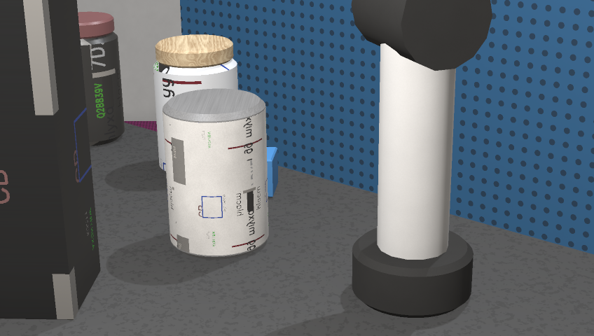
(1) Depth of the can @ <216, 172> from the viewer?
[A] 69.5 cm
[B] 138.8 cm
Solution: A
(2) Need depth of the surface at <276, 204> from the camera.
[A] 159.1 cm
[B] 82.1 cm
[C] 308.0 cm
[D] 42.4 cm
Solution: B
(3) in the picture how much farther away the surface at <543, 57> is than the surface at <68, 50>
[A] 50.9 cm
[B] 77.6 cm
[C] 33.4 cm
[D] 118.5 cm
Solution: C
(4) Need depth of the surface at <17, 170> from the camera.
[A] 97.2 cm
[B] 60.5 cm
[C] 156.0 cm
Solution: B
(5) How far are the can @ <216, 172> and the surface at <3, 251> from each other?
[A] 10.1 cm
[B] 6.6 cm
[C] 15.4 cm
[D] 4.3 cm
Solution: C
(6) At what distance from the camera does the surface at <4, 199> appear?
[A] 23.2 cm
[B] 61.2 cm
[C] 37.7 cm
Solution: B
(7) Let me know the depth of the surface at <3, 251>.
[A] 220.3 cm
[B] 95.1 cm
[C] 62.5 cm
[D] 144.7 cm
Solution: C
